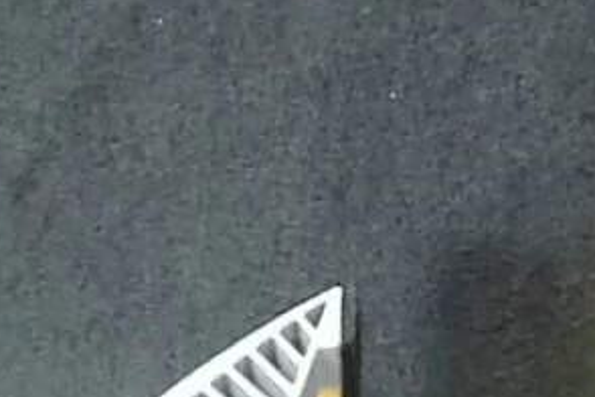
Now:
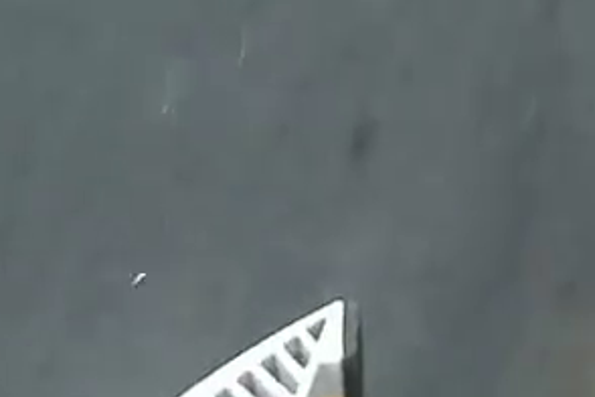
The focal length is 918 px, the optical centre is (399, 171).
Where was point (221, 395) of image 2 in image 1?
on the gripper
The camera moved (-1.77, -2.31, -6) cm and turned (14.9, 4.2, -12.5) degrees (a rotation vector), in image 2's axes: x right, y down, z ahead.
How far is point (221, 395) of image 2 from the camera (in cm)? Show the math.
Same point in image 1: it moves with the camera, so can't triangulate
Depth by eye ≈ 10.5 cm
